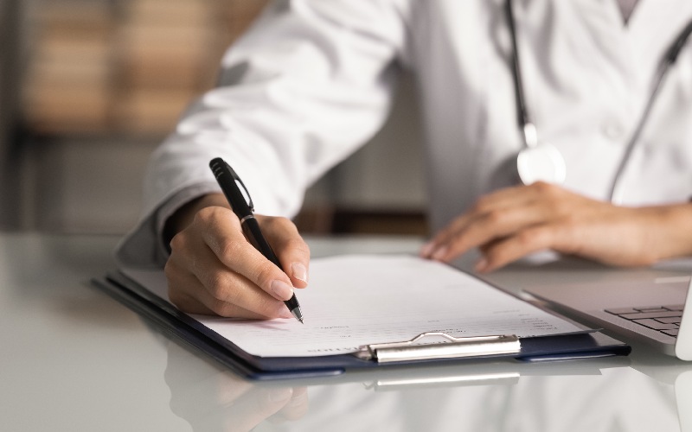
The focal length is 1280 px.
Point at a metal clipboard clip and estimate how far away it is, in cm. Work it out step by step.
Location: (440, 347)
Endpoints: (355, 352), (520, 344)
Size in pixels = √((520 − 355)² + (352 − 344)²) = 165 px
Physical size ≈ 9.8 cm
Distance = focal length × physical size ÷ size in pixels = 1280 × 9.8 ÷ 165 = 76.0 cm
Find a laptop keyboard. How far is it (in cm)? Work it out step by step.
Location: (654, 317)
Endpoints: (605, 311), (682, 320)
Size in pixels = √((682 − 605)² + (320 − 311)²) = 78 px
Physical size ≈ 5.2 cm
Distance = focal length × physical size ÷ size in pixels = 1280 × 5.2 ÷ 78 = 85.3 cm
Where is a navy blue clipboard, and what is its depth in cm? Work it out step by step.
Location: (325, 363)
Endpoints: (92, 281), (624, 354)
Size in pixels = √((624 − 92)² + (354 − 281)²) = 537 px
Physical size ≈ 33.4 cm
Distance = focal length × physical size ÷ size in pixels = 1280 × 33.4 ÷ 537 = 79.6 cm
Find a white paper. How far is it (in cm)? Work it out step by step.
Location: (381, 307)
Endpoints: (131, 276), (578, 327)
Size in pixels = √((578 − 131)² + (327 − 276)²) = 450 px
Physical size ≈ 30.4 cm
Distance = focal length × physical size ÷ size in pixels = 1280 × 30.4 ÷ 450 = 86.5 cm
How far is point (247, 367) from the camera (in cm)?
75.2
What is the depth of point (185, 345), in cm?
81.9
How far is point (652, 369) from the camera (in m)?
0.79
